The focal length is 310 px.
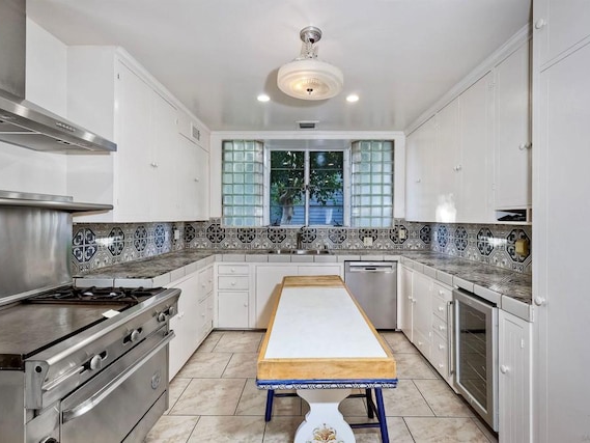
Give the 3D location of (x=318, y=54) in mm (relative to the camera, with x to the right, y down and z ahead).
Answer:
(164, -1129, 2097)

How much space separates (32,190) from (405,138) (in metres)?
3.73

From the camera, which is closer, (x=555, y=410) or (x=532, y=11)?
(x=555, y=410)

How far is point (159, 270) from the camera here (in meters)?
2.47

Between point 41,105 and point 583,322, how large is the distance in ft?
9.69

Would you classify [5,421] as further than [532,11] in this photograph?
No

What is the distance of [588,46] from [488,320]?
1407 mm

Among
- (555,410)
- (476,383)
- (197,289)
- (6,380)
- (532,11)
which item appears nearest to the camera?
(6,380)

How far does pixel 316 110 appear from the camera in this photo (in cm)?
317

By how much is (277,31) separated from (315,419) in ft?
6.61

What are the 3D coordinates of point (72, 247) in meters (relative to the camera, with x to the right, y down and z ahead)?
(-1.52, 0.18, 2.16)

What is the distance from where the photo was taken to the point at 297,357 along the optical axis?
3.69 ft

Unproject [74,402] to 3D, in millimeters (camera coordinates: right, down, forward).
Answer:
(-839, 687, 1200)

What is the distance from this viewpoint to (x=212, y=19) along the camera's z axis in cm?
175

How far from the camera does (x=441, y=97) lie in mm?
2812

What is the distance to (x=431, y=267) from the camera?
8.94 ft

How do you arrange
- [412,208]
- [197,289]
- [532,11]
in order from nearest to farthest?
1. [532,11]
2. [197,289]
3. [412,208]

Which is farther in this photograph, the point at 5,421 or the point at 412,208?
the point at 412,208

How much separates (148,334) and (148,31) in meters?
1.76

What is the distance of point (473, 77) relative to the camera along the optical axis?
232 cm

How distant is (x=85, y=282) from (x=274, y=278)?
6.28ft

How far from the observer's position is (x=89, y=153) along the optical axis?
206cm

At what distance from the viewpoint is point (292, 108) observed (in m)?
3.13
